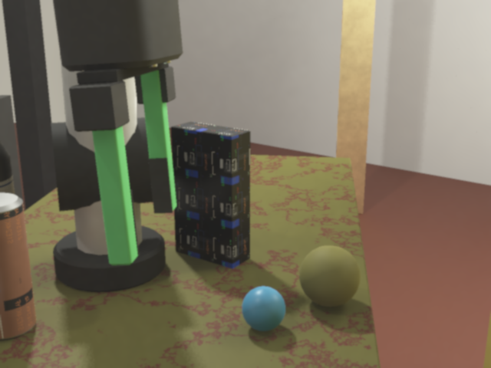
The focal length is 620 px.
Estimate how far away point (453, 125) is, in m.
3.585
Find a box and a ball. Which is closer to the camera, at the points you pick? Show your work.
Box: at (212, 192), depth ≈ 73.0 cm
Ball: at (263, 308), depth ≈ 58.4 cm
Compare the depths: 58.4 < 73.0
Answer: ball
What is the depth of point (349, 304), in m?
0.657
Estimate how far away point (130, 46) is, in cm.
31.7
